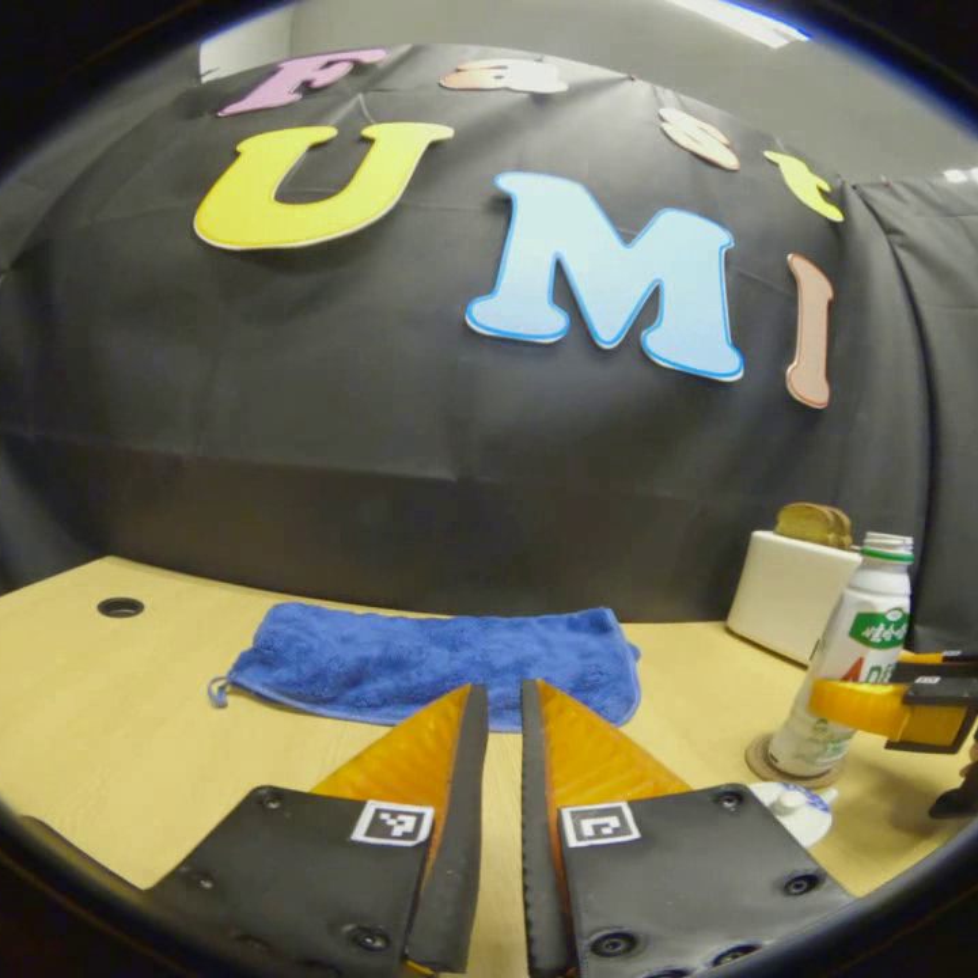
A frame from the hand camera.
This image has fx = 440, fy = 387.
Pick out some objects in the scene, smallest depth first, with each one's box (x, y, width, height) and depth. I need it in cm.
- blue towel: [209, 603, 431, 128]; 33.1 cm
- blue letter M: [466, 173, 277, 209]; 51.7 cm

